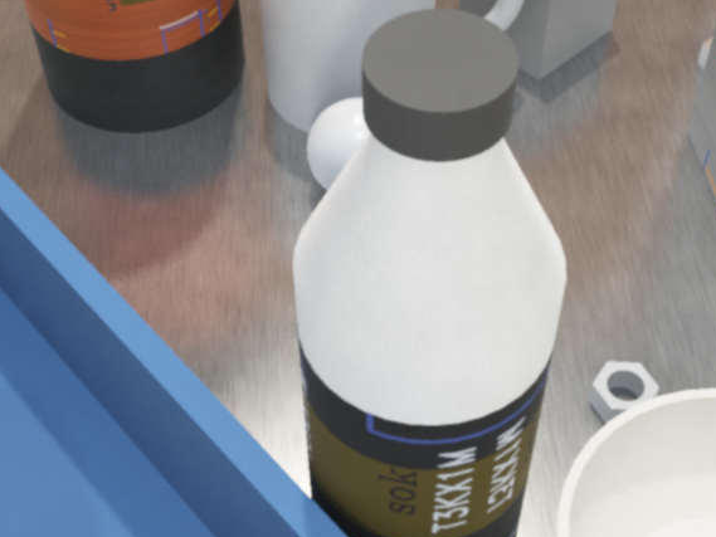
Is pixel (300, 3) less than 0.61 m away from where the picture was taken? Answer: Yes
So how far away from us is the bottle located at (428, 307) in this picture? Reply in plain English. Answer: Maybe 0.254 m.
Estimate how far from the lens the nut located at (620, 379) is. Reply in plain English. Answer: 0.423 m from the camera.
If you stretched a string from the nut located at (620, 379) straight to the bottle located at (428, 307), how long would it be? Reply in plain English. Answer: About 0.188 m apart.
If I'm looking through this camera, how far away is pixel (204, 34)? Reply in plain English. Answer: I'd estimate 0.487 m.
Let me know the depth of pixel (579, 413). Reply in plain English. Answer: Approximately 0.420 m.
